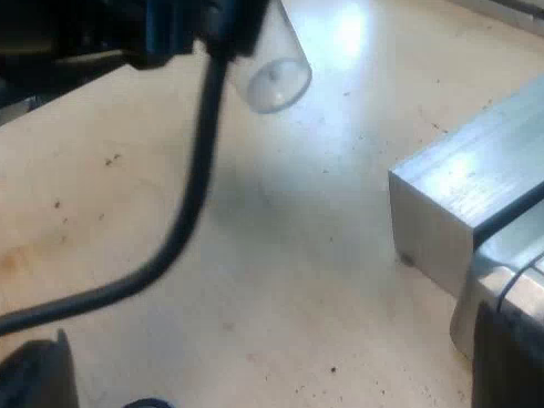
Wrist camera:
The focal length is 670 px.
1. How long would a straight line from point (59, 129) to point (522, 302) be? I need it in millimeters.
Close to 344 mm.
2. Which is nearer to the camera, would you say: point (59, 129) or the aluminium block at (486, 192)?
The aluminium block at (486, 192).
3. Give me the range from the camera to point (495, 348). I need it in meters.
I'd estimate 0.099 m.
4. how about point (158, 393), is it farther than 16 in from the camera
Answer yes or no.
no
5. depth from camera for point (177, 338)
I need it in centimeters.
Somewhere near 31.6 cm.
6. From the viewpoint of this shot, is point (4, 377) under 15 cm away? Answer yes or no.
yes
